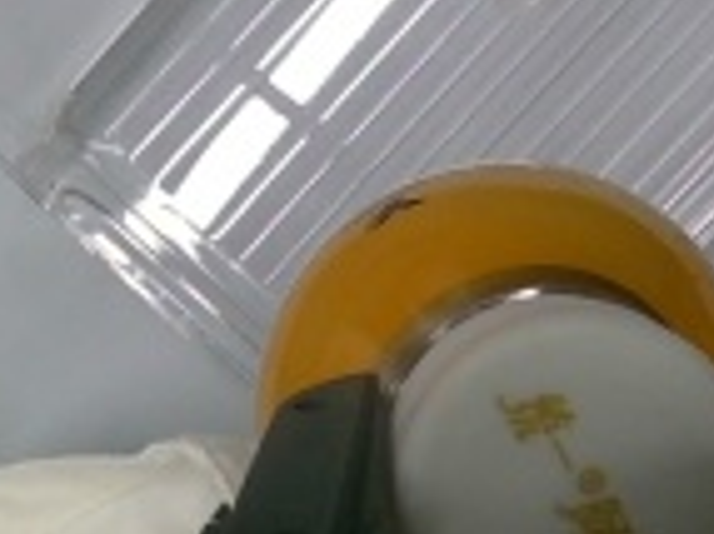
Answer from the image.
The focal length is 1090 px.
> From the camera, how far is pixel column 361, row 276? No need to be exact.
I'd estimate 5 in.
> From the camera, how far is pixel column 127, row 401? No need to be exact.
I'd estimate 13 in.
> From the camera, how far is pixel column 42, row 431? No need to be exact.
I'd estimate 13 in.
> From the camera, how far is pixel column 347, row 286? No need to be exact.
I'd estimate 5 in.
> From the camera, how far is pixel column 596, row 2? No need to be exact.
I'd estimate 13 in.
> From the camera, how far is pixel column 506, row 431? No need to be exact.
I'd estimate 3 in.
